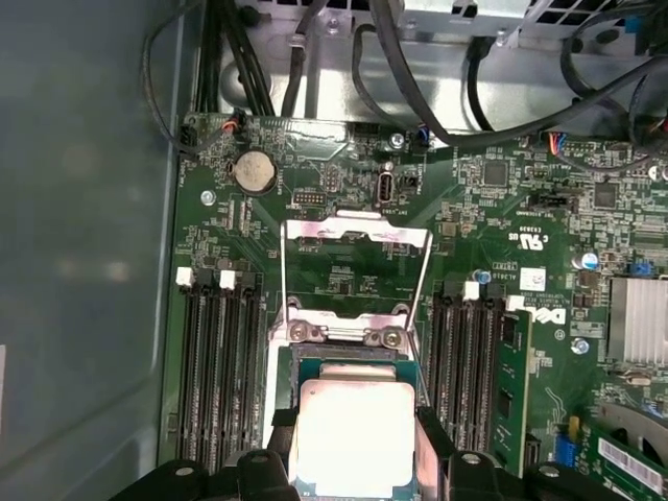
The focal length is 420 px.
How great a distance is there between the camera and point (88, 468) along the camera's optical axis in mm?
152

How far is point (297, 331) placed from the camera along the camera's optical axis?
0.205 metres

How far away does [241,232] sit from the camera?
0.211 meters

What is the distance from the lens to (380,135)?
213 millimetres

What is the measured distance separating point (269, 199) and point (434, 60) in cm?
12.0

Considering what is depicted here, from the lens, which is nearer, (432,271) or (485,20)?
(485,20)

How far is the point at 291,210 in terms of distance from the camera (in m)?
0.211

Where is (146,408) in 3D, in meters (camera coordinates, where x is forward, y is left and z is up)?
(0.198, 0.089, -0.074)

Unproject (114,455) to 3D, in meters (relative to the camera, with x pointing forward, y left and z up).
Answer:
(0.171, 0.091, -0.084)

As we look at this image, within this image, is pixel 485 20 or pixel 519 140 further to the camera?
pixel 519 140

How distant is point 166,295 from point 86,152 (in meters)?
0.088

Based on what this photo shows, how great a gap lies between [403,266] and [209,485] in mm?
141

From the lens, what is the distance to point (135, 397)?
0.185 meters

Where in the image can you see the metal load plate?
(355, 231)

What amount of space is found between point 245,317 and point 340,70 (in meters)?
0.143

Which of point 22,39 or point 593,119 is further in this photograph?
point 593,119

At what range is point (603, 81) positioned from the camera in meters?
0.228

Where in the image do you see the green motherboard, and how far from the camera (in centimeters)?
(501,209), 21.2 centimeters

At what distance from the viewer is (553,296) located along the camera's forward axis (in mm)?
211
